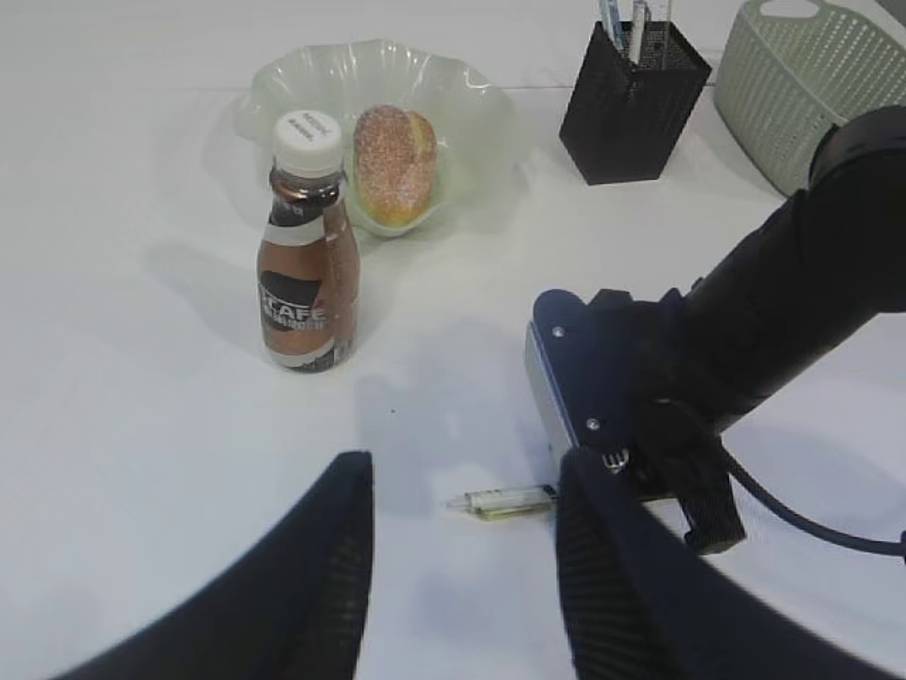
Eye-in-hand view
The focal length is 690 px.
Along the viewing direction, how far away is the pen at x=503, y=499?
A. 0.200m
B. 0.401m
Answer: B.
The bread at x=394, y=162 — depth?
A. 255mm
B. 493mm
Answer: B.
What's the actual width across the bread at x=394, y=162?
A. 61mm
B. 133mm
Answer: A.
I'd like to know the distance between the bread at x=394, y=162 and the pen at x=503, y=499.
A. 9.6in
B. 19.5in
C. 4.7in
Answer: A.
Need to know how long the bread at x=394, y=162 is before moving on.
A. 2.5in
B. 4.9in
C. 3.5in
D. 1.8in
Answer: C.
